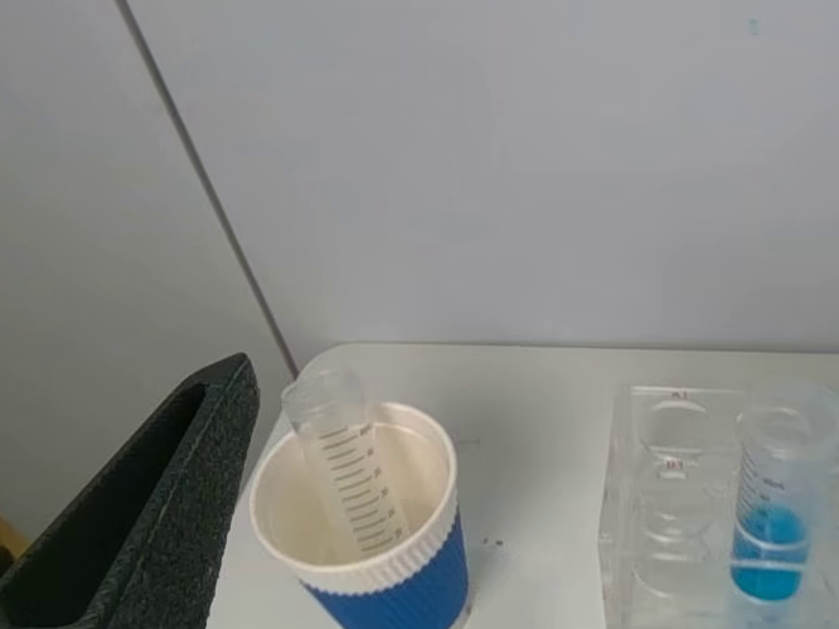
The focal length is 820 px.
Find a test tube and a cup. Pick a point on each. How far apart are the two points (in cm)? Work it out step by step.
Test tube: at (326, 410), depth ~ 34.1 cm
Cup: at (394, 595), depth ~ 31.3 cm
Gap in the image plane ~ 7.8 cm
Depth gap = 34.1 - 31.3 = 2.8 cm
Straight-line distance = sqrt(gap in the image plane**2 + depth gap**2) = sqrt(7.8**2 + 2.8**2) = 8.3 cm
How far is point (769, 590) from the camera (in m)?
0.325
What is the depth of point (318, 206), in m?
0.445
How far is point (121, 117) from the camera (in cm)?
42.5
